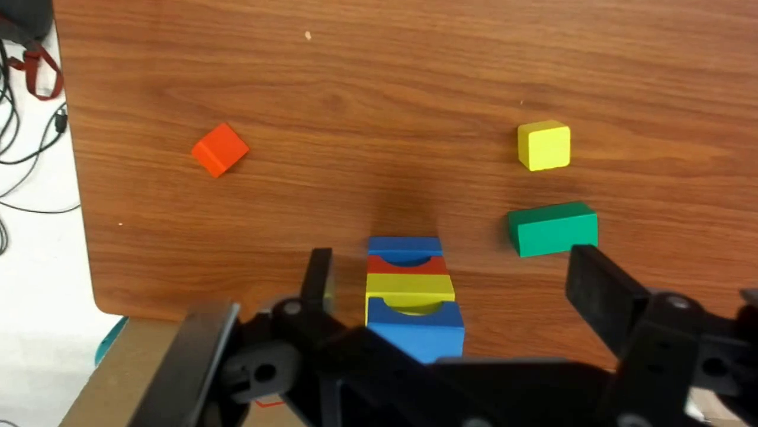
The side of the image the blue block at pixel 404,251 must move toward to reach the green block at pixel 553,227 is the right.
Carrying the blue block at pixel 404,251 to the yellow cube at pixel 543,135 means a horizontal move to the right in the frame.
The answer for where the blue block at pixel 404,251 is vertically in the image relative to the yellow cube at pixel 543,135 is down.
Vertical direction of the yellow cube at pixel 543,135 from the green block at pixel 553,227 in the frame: up
